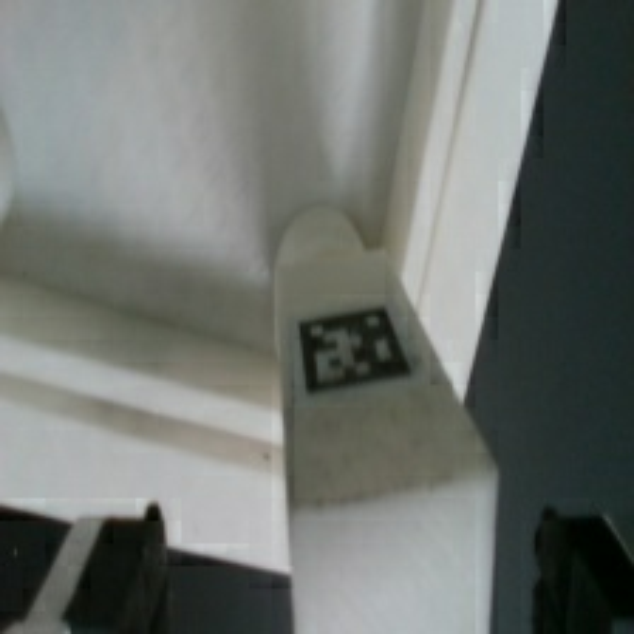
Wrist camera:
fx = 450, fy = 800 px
Q1. What's the range from the camera to the surface at (174, 148)? Give it in inches.
A1. 5.6 inches

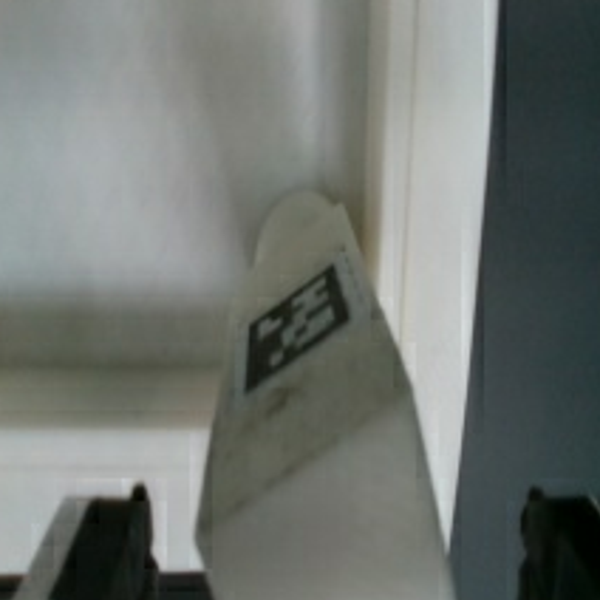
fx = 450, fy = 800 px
Q2. What's the range from the camera to the surface at (275, 284)? Give it in inches.
A2. 4.2 inches

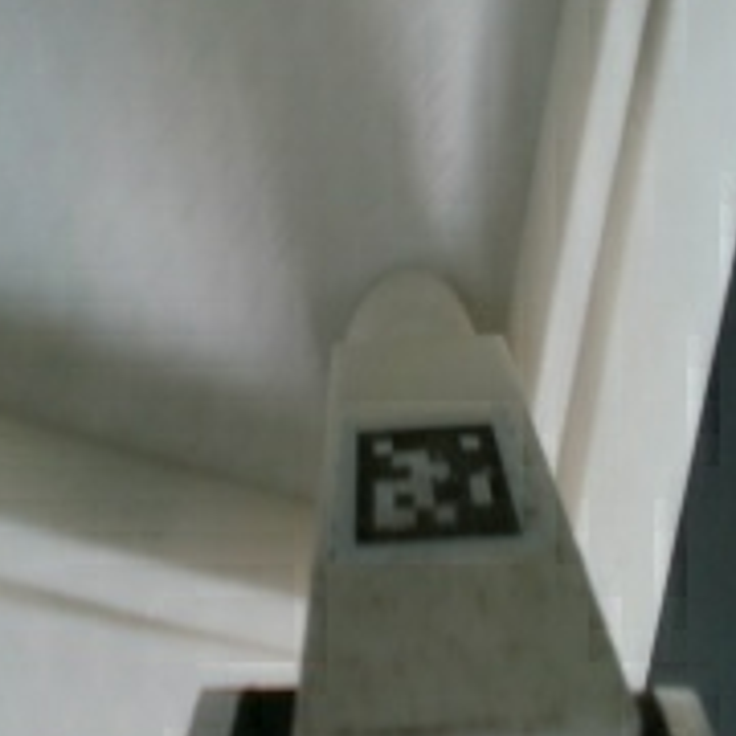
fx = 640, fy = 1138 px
Q3. What's the range from the camera to the surface at (55, 226)? Give it in inches.
A3. 5.4 inches

